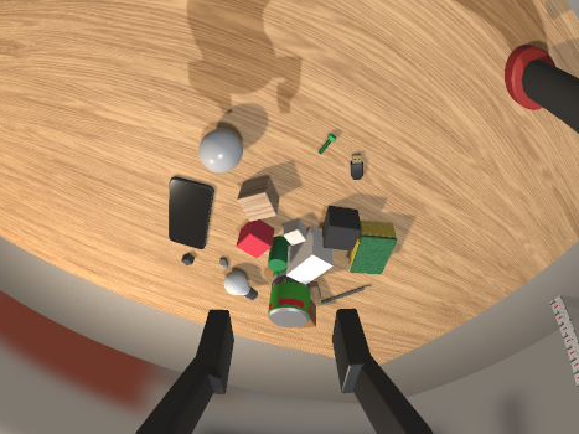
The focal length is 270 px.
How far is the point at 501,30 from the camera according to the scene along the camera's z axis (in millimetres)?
205

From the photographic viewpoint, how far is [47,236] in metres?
0.52

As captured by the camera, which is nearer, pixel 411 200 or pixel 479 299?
pixel 411 200

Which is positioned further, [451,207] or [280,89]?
[451,207]

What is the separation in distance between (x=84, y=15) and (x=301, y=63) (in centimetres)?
30.1

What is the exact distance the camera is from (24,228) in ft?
1.67

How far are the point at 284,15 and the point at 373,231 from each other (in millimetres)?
327

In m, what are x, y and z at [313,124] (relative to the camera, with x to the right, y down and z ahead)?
(0.030, -0.117, 0.331)

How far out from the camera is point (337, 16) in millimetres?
239

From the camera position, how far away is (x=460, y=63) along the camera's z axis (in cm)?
25.0

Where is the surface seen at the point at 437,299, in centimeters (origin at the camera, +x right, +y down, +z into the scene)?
(36.5, 19.4, 57.8)

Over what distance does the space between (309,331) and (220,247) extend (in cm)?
39.4

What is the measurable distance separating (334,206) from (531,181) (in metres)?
0.36

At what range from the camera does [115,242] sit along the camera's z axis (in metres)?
0.51

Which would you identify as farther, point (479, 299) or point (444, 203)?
point (479, 299)

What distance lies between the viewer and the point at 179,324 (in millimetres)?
2346

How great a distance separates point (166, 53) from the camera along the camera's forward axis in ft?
0.89

